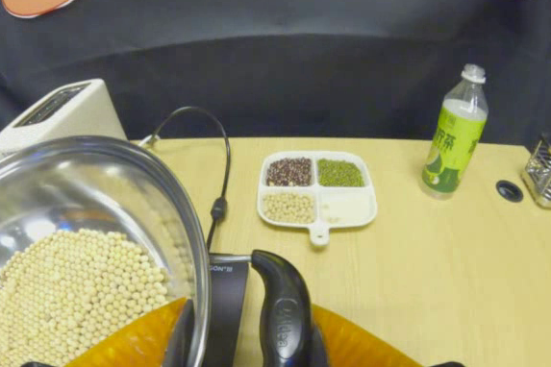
Q: I'm wondering whether the small divided tray is less wide than 0.08 m.
A: no
